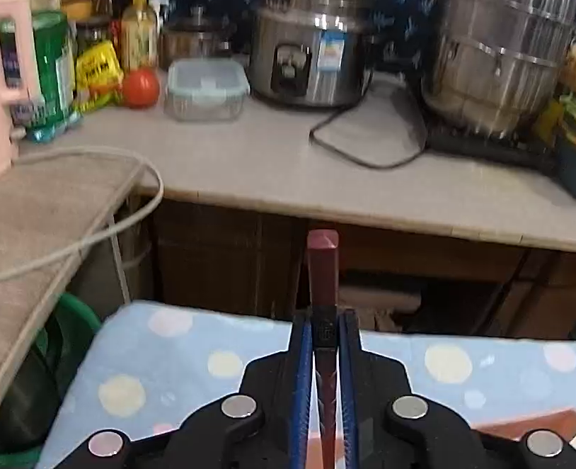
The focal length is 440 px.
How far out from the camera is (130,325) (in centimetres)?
45.0

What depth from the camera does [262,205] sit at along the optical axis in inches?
23.39

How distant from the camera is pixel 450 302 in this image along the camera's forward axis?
1.059m

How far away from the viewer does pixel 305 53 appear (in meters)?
0.744

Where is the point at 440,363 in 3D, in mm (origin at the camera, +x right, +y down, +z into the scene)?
(160, 140, 431)

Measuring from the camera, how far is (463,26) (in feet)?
2.113

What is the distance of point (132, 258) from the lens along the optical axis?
0.811 metres

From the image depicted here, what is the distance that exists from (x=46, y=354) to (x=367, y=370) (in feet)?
2.166

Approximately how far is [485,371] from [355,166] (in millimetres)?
389

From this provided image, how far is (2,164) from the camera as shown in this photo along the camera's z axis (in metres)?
0.528

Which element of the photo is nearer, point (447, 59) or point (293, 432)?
point (293, 432)

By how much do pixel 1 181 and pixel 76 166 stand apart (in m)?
0.117

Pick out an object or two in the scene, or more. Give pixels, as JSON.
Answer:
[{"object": "dark red chopstick", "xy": [321, 259]}]

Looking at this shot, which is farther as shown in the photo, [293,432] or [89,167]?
[89,167]

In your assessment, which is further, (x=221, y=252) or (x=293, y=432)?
(x=221, y=252)

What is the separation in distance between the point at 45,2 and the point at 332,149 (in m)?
0.631

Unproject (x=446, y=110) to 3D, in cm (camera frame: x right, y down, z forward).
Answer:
(29.4, -23.2, 75.4)

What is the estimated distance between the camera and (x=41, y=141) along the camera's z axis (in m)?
0.635
